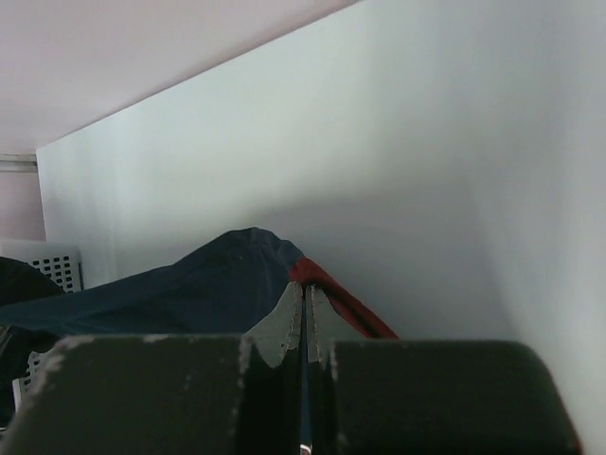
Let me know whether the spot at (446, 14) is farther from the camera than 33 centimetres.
no
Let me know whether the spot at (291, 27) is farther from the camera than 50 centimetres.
no
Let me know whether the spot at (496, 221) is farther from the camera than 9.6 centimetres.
yes
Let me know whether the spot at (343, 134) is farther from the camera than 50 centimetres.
no
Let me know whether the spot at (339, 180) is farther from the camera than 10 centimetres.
yes
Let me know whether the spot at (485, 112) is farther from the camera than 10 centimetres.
yes
